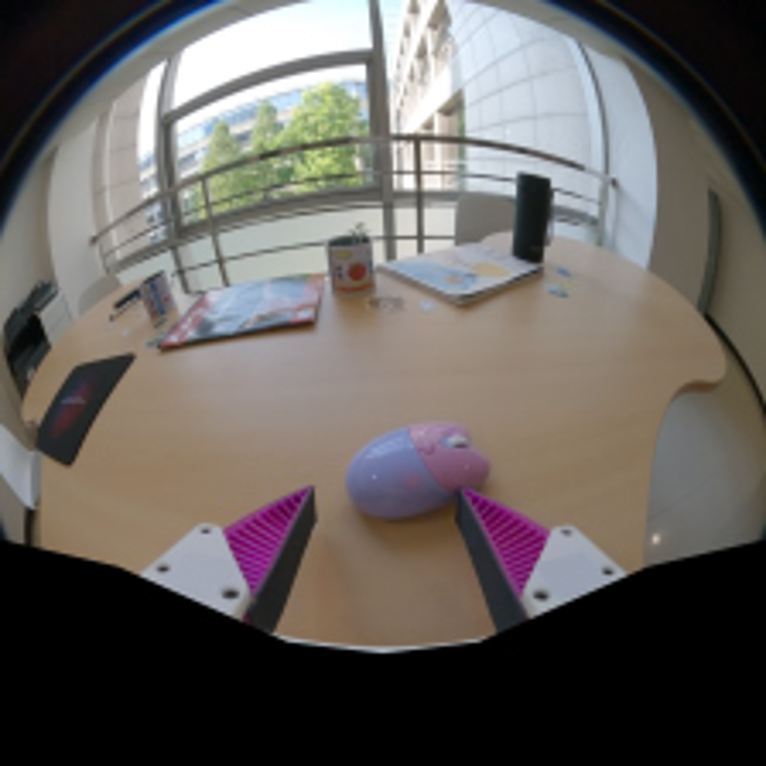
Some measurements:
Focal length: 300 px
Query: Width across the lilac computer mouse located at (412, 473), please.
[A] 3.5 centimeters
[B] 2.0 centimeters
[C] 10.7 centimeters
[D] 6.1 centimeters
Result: D
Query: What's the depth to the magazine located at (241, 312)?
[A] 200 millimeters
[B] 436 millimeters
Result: B
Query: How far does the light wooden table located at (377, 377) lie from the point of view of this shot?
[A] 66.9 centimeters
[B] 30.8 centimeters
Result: B
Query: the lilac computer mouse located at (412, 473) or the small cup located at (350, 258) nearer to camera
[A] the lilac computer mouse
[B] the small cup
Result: A
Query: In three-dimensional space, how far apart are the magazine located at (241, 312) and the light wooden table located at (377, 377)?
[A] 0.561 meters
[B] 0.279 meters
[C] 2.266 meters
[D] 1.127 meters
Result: B
